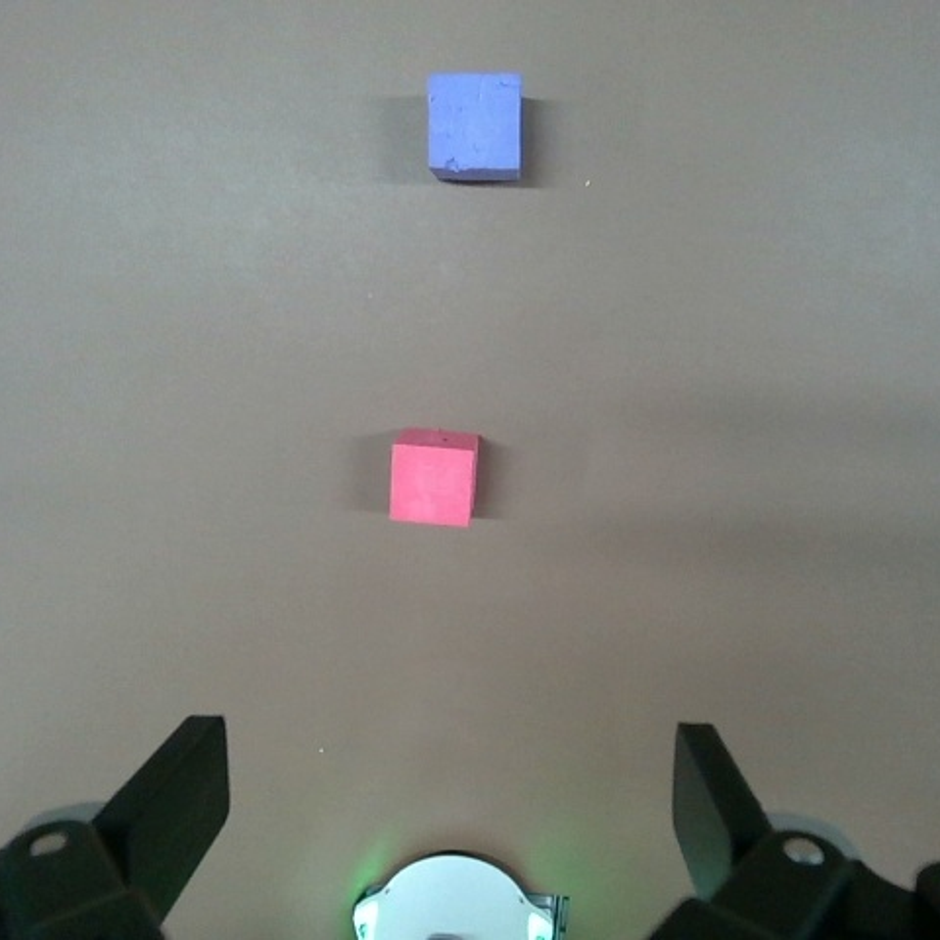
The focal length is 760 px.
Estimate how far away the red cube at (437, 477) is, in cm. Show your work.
Real size ~ 6.4 cm
Edge pixels: (390, 474), (476, 481)
Apparent size = sqrt((476 - 390)**2 + (481 - 474)**2) = 86 px
Depth = focal length * real size / apparent size = 760 * 6.4 / 86 = 56.6 cm
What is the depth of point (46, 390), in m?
0.611
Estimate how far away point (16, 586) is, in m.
0.654
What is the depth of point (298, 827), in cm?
70.9
